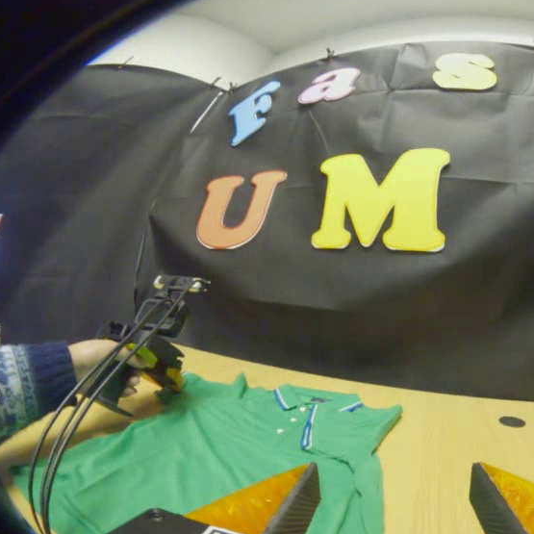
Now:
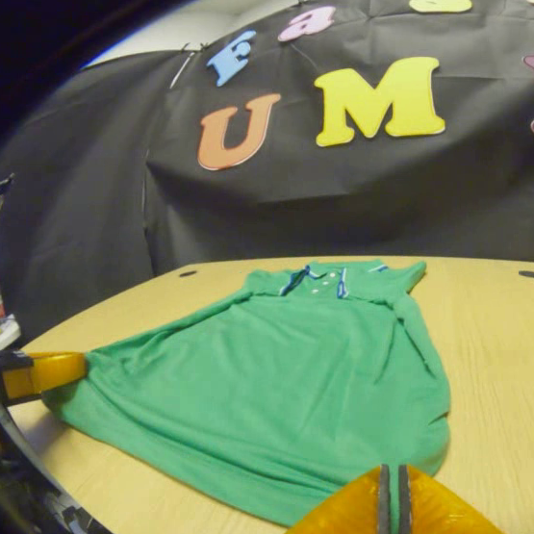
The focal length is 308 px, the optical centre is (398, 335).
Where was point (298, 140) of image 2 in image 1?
[295, 235]
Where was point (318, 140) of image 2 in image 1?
[314, 240]
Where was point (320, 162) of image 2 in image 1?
[313, 265]
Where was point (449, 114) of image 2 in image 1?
[451, 228]
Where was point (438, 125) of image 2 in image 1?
[437, 241]
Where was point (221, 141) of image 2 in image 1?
[221, 216]
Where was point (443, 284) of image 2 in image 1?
[415, 434]
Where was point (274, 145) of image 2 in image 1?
[270, 235]
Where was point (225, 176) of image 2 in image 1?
[219, 258]
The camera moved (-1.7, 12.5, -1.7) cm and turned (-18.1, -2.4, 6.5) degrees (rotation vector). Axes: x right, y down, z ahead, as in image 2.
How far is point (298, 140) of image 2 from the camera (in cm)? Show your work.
In image 1: (295, 235)
Lens distortion: too large to triangulate
Depth by eye ≈ 67.3 cm
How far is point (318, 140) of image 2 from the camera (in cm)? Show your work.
In image 1: (314, 240)
Lens distortion: too large to triangulate
Depth by eye ≈ 66.7 cm
